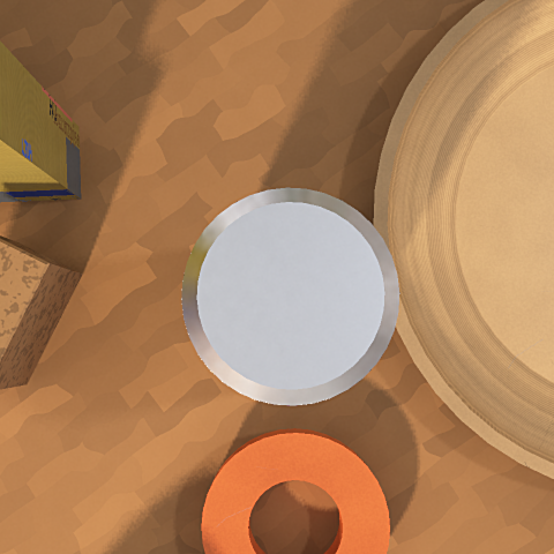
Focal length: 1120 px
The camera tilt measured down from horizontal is 87°.
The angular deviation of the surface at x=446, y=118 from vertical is 63°.
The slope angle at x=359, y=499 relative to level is 0°.
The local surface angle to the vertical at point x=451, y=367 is 55°.
